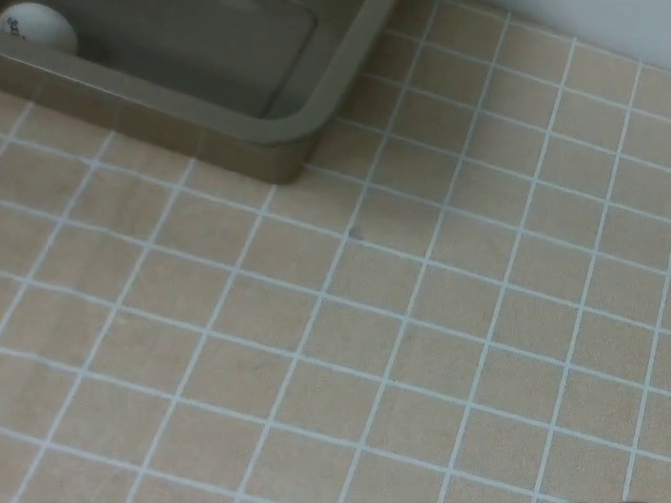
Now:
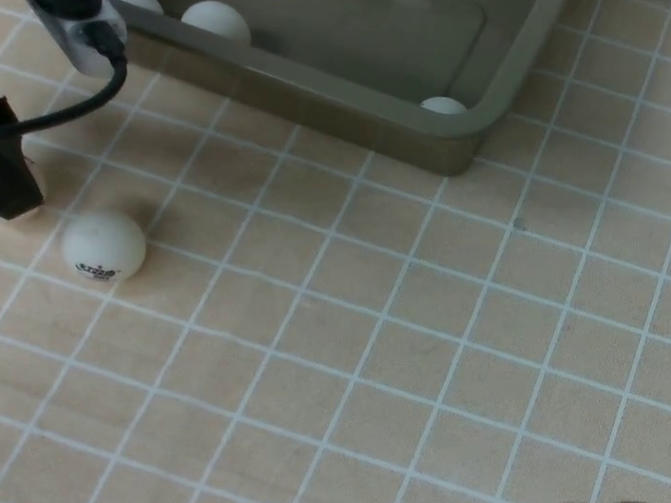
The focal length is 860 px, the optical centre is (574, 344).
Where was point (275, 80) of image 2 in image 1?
[78, 83]
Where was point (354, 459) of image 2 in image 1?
[178, 484]
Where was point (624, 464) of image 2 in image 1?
[469, 475]
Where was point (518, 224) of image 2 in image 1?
[354, 234]
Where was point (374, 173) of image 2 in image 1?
[198, 181]
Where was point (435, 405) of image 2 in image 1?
[267, 423]
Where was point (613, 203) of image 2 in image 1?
[453, 212]
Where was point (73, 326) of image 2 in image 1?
out of view
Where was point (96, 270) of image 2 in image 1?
out of view
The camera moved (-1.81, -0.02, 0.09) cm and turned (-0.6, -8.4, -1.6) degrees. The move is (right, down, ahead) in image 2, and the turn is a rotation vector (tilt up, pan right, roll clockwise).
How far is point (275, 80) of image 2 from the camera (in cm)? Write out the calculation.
Match in image 1: (78, 83)
Lens distortion: small
Corrected for the turn = (78, 83) rotated by (0.6, 8.4, 1.6) degrees = (240, 80)
Shift in x = 240 - 275 = -35 px
Pixels from centre = 240 - 574 = -334 px
Depth = (focal length * move right - pixels from centre * move ahead) / shift = (860 * (-1.81) - (-334) * 0.09) / (-35) = (-1556.6 - (-30.06)) / (-35) = -1526.54 / (-35) = 43.6 cm
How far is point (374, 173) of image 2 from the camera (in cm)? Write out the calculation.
Match in image 1: (198, 181)
Lens distortion: small
Corrected for the turn = (198, 181) rotated by (0.6, 8.4, 1.6) degrees = (344, 172)
Shift in x = 344 - 374 = -30 px
Pixels from centre = 344 - 574 = -230 px
Depth = (focal length * move right - pixels from centre * move ahead) / shift = (860 * (-1.81) - (-230) * 0.09) / (-30) = (-1556.6 - (-20.7)) / (-30) = -1535.9 / (-30) = 51.2 cm
